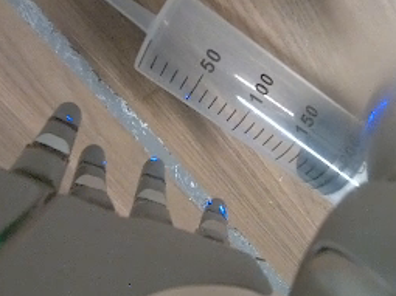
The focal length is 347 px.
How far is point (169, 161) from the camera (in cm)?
29.0
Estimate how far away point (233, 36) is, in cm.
18.1
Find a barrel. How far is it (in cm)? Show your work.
Position in the image: (252, 104)
Opposite edges: (205, 115), (257, 45)
Apparent span = sqrt((257 - 205)^2 + (115 - 45)^2) = 87 px
True span: about 4.4 cm
Depth = focal length * true span / apparent span = 347 * 4.4 / 87 = 17.5 cm
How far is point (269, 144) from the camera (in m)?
0.191
